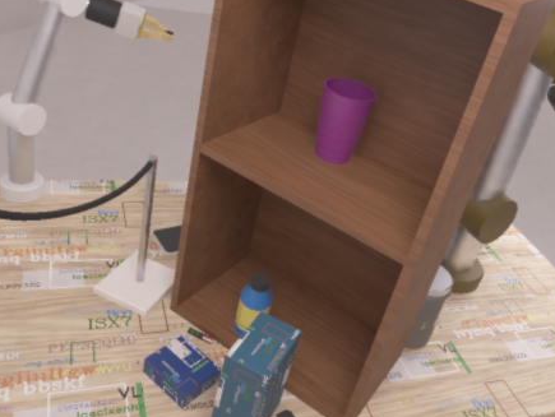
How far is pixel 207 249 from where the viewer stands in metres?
0.989

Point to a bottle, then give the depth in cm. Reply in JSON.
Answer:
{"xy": [253, 301], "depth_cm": 92.8}

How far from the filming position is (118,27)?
1302 mm

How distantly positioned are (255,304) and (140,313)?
0.196m

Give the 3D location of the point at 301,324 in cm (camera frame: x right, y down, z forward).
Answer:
(4.2, 20.0, 101.8)

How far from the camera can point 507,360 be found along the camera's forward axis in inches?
41.63

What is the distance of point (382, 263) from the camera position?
0.964 m

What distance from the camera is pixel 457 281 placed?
1170 millimetres

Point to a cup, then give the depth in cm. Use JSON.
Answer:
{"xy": [342, 119], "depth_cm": 80.4}

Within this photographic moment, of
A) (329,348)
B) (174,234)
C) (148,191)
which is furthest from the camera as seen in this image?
(174,234)

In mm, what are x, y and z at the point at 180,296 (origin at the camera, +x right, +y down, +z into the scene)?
(-159, 145, 990)

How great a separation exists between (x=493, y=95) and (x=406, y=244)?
21.3 cm

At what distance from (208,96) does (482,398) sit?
0.668 meters

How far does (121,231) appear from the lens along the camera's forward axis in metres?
1.151

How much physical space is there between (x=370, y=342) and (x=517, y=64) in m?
0.551

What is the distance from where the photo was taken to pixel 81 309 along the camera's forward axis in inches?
38.30

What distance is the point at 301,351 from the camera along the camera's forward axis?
3.174 ft

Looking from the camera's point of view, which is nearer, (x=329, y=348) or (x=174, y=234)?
(x=329, y=348)

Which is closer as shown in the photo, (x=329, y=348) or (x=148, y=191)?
(x=148, y=191)
